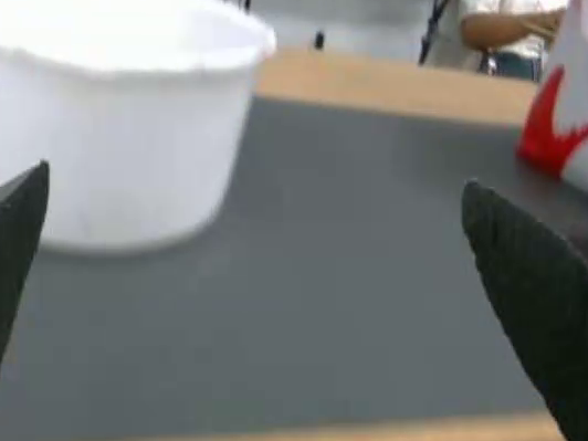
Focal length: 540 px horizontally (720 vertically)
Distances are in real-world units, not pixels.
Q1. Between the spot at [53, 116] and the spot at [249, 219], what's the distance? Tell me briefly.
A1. It comes to 16.4 cm.

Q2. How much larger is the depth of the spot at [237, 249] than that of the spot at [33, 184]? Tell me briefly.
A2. I'd say 24.3 cm.

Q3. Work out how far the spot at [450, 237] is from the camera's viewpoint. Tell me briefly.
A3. Approximately 45.0 cm.

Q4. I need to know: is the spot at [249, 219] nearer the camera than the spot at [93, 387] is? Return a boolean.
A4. False

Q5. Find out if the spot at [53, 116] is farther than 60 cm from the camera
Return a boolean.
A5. False

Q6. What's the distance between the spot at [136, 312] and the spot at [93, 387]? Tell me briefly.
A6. I get 5.0 cm.

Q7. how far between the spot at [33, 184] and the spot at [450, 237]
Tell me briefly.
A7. About 38.2 cm apart.

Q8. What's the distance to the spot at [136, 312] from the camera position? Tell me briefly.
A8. About 28.3 cm from the camera.

